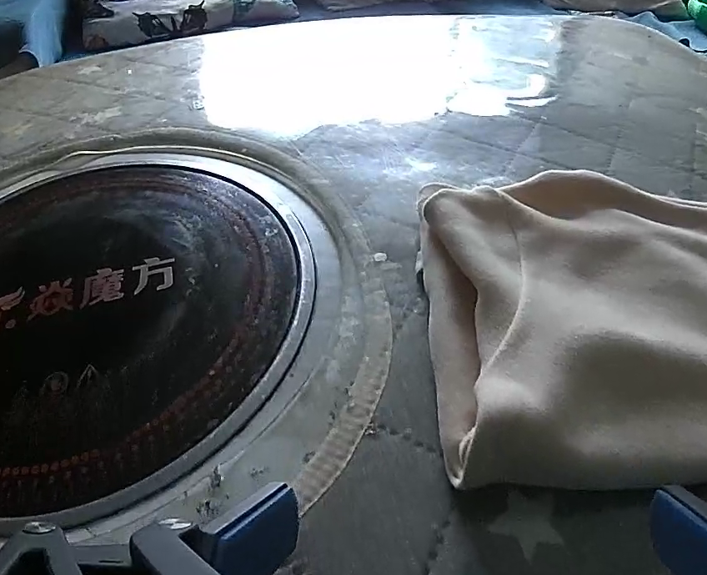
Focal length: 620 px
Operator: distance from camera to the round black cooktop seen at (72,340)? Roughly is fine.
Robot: 245 millimetres.
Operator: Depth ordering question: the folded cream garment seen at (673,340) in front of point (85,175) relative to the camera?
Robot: Yes.
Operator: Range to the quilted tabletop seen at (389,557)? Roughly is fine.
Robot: 168 millimetres.
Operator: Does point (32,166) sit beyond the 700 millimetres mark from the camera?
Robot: No.
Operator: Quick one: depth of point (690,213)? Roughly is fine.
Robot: 276 millimetres.
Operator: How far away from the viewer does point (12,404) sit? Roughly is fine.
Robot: 218 millimetres.
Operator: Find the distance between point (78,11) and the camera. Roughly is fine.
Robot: 1547 millimetres.
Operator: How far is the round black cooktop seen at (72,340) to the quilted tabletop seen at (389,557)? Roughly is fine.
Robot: 162 millimetres.
